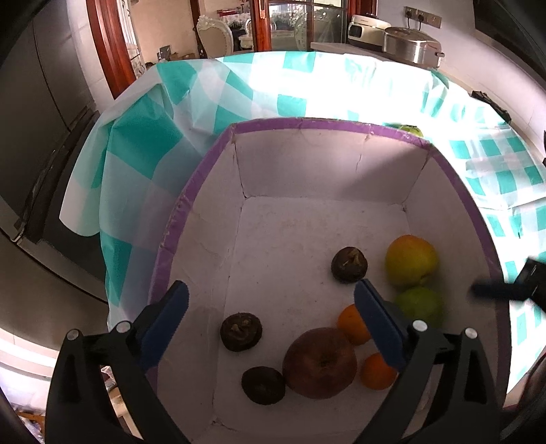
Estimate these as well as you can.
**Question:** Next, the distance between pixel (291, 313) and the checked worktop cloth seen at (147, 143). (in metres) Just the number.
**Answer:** 0.208

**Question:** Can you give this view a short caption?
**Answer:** Gripper over a bin of fruit

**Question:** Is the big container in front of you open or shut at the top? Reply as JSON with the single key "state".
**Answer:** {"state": "open"}

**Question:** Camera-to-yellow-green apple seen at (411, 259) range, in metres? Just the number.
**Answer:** 0.175

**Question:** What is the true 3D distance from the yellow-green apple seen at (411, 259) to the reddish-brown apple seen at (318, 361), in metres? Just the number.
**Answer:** 0.132

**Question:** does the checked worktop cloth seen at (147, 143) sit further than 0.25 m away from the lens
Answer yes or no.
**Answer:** No.

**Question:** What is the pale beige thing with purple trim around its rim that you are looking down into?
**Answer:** It is an open storage bin with some round fruit inside.

